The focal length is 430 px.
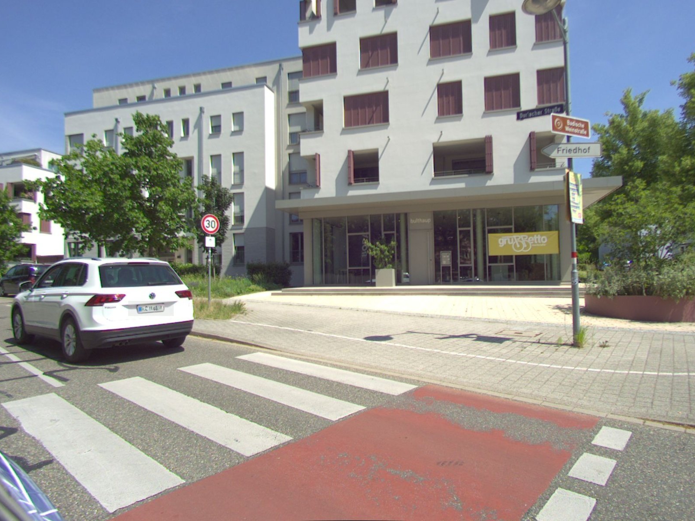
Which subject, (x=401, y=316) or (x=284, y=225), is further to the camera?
(x=284, y=225)

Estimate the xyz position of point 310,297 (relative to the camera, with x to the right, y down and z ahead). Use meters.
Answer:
(-1.58, 1.52, 18.54)

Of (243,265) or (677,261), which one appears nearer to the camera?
(677,261)

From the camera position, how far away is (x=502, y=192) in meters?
18.4

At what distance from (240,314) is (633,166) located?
29844 millimetres

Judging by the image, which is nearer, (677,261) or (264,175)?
(677,261)

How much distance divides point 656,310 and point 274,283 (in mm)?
19568

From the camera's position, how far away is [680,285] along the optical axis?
31.6 feet

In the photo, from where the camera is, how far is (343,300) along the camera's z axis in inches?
666

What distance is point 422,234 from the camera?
20870 mm

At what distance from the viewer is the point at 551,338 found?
7975mm

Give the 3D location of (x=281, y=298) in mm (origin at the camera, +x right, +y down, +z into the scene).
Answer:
(-2782, 1569, 18298)

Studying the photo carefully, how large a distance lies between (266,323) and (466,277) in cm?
1209

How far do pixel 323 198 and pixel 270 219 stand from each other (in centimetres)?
986

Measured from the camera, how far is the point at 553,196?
19104mm

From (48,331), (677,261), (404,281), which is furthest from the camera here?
(404,281)

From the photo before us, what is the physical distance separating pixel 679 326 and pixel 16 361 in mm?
12653

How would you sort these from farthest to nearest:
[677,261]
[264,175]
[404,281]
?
[264,175], [404,281], [677,261]

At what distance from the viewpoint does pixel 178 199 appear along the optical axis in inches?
620

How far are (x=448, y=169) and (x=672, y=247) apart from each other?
1388cm

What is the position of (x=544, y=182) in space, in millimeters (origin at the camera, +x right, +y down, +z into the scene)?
(8861, -3437, 19305)

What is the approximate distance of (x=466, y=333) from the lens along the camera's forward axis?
887 cm

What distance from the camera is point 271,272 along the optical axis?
2577cm
